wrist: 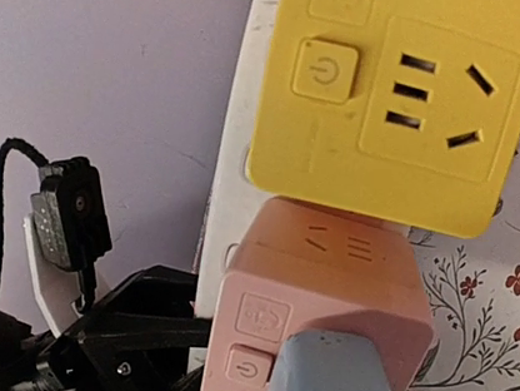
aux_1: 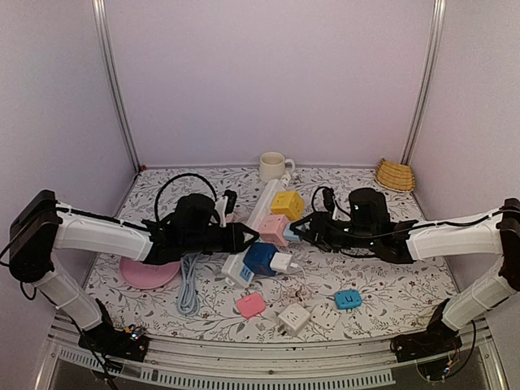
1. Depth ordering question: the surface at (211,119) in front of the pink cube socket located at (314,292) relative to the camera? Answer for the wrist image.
no
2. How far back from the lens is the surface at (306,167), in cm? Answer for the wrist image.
9 centimeters
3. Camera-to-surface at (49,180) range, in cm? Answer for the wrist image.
19 centimeters
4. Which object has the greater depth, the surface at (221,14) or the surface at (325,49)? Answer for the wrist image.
the surface at (221,14)
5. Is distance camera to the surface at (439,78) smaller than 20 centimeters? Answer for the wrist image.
yes
